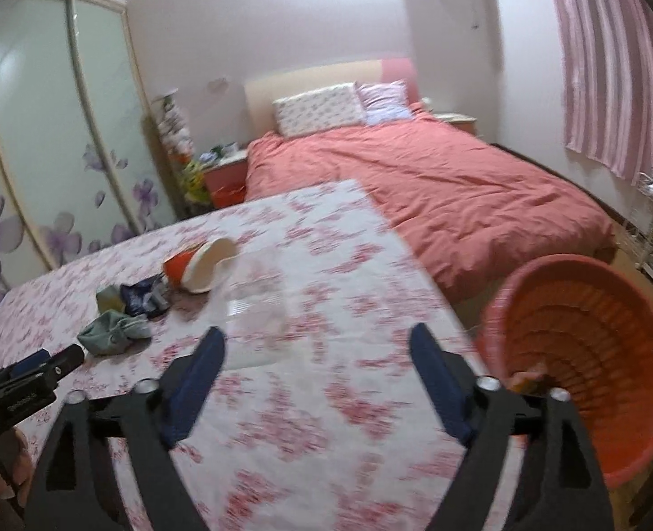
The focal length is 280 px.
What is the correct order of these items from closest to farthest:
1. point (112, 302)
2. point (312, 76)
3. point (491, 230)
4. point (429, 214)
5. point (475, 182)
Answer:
point (112, 302) < point (491, 230) < point (429, 214) < point (475, 182) < point (312, 76)

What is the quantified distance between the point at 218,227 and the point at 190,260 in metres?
0.16

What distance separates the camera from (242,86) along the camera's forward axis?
184.8cm

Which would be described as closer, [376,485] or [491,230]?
[376,485]

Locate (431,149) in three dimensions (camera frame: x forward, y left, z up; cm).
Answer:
(134.5, -57.6, 62.5)

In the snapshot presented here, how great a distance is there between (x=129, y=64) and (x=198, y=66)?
2.089 ft

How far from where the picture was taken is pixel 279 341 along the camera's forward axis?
0.760 feet

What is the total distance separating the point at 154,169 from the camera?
1.87m

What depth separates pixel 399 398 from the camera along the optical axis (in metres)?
0.17

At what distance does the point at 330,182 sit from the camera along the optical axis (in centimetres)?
114.6

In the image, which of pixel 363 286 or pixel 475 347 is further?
pixel 363 286

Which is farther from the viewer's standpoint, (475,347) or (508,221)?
(508,221)

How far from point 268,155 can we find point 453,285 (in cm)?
145.7

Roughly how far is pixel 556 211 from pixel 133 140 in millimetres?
2517

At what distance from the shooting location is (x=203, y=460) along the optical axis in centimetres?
14.8

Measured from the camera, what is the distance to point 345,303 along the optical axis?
256mm

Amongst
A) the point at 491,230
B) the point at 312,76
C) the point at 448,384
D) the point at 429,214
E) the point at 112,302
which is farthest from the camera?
the point at 312,76

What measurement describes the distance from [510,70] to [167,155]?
345.0 centimetres

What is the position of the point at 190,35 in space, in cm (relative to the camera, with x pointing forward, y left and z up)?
(146.1, 109.8, 185.7)

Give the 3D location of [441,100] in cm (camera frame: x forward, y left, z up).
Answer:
(216.2, -111.8, 156.7)

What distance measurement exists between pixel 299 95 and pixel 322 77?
0.26m

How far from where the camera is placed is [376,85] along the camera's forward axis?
192.1 centimetres

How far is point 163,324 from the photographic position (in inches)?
10.45
